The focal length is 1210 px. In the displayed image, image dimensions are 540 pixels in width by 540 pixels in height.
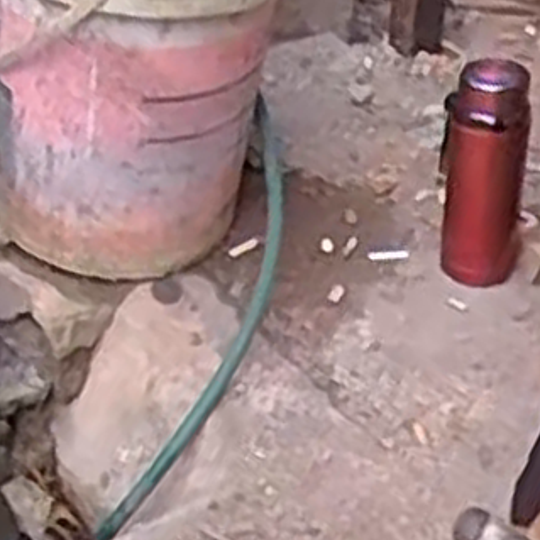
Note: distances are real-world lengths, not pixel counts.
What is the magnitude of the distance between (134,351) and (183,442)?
0.441 feet

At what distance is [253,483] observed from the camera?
1.063 metres

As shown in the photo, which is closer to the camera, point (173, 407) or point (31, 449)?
point (173, 407)

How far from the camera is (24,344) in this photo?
1291 mm

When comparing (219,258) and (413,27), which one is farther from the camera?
(413,27)

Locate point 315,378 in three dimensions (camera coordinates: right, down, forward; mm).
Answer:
(44, 105, 1178)

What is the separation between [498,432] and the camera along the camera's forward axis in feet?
3.671

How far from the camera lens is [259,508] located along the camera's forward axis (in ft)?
3.400

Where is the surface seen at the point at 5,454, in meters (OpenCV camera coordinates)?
(-0.274, 0.192, 1.240)

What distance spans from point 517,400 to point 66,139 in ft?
1.628

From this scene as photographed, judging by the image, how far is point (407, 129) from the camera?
1.550 metres

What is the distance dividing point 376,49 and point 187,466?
78.3 centimetres

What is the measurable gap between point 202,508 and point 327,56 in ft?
2.590

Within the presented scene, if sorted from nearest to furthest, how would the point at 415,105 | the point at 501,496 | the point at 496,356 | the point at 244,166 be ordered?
the point at 501,496
the point at 496,356
the point at 244,166
the point at 415,105

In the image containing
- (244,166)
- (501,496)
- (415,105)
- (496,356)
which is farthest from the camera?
(415,105)

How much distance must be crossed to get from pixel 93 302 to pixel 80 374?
0.077 metres

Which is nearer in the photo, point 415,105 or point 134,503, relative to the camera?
point 134,503

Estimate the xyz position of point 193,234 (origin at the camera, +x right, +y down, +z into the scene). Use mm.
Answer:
(-80, -37, 1259)

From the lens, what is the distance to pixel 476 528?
557 mm

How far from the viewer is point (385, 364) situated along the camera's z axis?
1.192m

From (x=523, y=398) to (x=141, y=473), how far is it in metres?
0.370

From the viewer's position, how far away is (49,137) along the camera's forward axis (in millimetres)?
1162

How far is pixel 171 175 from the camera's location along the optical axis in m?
1.193
